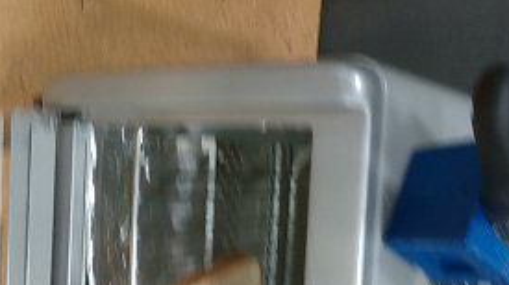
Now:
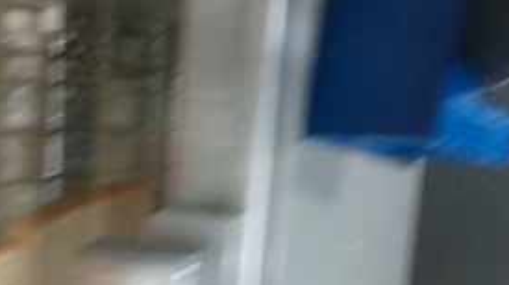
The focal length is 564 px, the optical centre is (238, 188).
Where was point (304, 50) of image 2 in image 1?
[384, 194]
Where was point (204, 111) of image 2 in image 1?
[322, 235]
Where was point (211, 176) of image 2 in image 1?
[327, 274]
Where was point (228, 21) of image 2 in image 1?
[336, 182]
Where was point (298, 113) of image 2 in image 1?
[382, 233]
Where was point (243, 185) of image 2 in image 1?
[346, 280]
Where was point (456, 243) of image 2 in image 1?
out of view
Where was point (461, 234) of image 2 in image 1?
out of view
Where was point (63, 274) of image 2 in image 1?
out of view
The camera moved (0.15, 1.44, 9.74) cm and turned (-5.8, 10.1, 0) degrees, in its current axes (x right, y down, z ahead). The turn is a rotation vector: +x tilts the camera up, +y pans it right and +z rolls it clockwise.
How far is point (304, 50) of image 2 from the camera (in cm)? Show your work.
Same point in image 1: (384, 194)
Lens distortion: small
With the camera's turn undone = (384, 194) rotated by (5.8, -10.1, 0) degrees = (282, 137)
Shift in y = 137 - 50 = 87 px
Pixels from centre = 137 - 188 = -51 px
Depth = (focal length · move down - pixels from centre · move ahead) / shift = (564 · 1.44 - (-51) · 9.74) / 87 = (812.16 - (-496.74)) / 87 = 1308.9 / 87 = 15.0 cm
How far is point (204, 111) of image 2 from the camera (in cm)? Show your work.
Same point in image 1: (322, 235)
Lens distortion: small
With the camera's turn undone = (322, 235) rotated by (5.8, -10.1, 0) degrees = (222, 177)
Shift in y = 177 - 111 = 66 px
Pixels from centre = 177 - 188 = -11 px
Depth = (focal length · move down - pixels from centre · move ahead) / shift = (564 · 1.44 - (-11) · 9.74) / 66 = (812.16 - (-107.14)) / 66 = 919.3 / 66 = 13.9 cm
